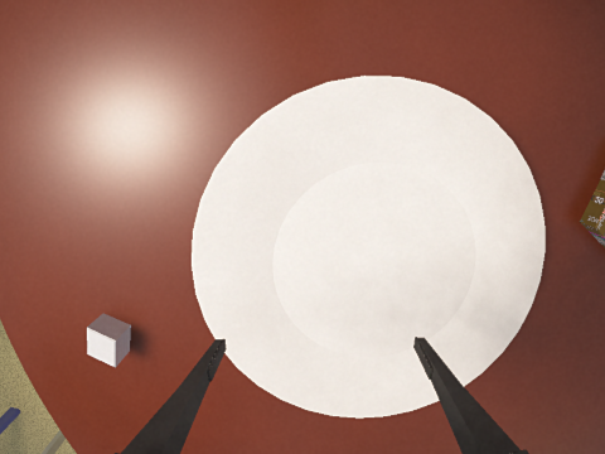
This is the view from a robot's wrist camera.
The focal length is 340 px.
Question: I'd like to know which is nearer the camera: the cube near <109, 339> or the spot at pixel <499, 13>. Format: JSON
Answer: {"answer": "spot at pixel <499, 13>"}

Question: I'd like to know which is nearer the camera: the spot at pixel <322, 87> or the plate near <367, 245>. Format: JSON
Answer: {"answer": "spot at pixel <322, 87>"}

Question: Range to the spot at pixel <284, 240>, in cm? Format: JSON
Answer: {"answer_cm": 22.9}

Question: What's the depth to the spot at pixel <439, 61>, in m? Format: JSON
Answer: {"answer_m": 0.199}

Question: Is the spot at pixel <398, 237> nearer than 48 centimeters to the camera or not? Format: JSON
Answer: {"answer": true}

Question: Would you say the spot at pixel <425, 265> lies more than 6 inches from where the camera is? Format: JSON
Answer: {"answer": true}

